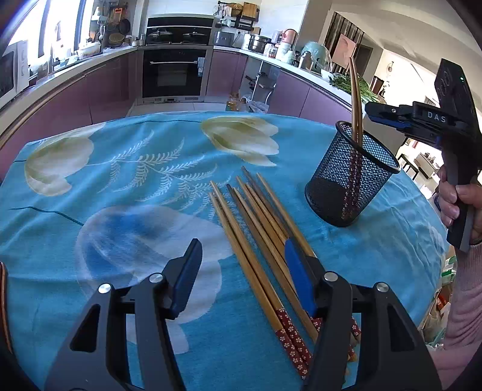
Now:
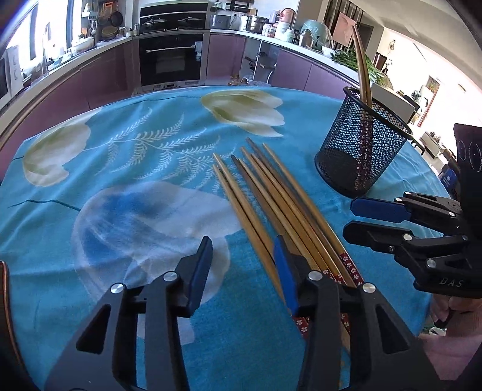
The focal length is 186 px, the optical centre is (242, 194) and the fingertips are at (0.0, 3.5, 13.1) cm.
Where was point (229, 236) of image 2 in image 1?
[221, 260]
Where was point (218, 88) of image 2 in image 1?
[218, 112]
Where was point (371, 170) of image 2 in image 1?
[358, 200]
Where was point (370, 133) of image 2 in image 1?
[359, 166]
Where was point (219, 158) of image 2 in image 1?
[215, 186]
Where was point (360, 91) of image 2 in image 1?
[352, 124]
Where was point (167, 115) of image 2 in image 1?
[168, 139]
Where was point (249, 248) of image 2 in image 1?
[240, 272]
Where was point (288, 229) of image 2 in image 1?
[276, 256]
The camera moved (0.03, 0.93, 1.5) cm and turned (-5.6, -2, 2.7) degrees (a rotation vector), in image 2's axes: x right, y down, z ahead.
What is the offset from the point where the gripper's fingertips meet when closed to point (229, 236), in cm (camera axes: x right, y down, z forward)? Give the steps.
Same point in image 1: (221, 260)
Lens distortion: small
Corrected for the turn = (221, 260) rotated by (5.6, 2, -2.7) degrees = (231, 241)
Disparity in y = 241 − 236 = 5 px, too small to triangulate
Depth ≈ 13.4 cm
Right of the camera = (x − centre x) × depth ÷ focal length = (229 − 242) × 13.4 ÷ 186 = -0.9 cm
Down from the camera = (y − centre y) × depth ÷ focal length = (236 − 194) × 13.4 ÷ 186 = 3.0 cm
Offset = (right, down, depth) − fingertips = (-0.9, 3.0, 13.4) − (0.0, 3.5, 13.1) = (-0.9, -0.5, 0.3) cm
Between the fingers? yes
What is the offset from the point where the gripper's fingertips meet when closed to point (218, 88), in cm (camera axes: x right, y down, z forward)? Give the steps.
Same point in image 1: (218, 112)
Lens distortion: too large to triangulate
Depth ≈ 26.4 cm
Right of the camera ≈ -3.9 cm
Down from the camera ≈ -17.2 cm
Offset = (right, down, depth) − fingertips = (-3.9, -17.2, 26.4) − (0.0, 3.5, 13.1) = (-3.9, -20.7, 13.3) cm
Between the fingers? no
